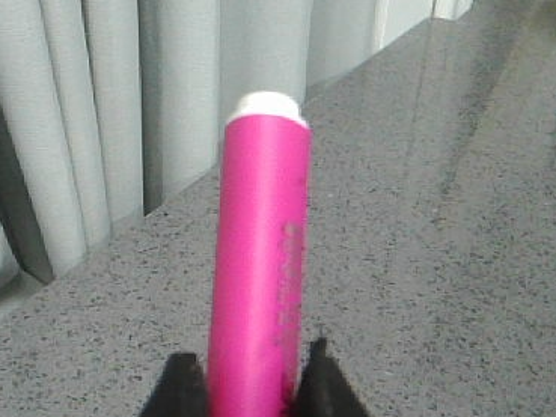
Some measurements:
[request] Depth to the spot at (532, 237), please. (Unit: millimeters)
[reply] The depth is 438 mm.
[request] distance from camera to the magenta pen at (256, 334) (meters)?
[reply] Approximately 0.105 m.
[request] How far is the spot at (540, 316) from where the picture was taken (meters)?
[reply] It's about 0.381 m away.
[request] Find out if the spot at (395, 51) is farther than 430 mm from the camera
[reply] Yes
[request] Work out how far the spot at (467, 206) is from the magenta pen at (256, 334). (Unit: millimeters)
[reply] That's roughly 377 mm.
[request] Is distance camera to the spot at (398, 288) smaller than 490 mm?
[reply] Yes
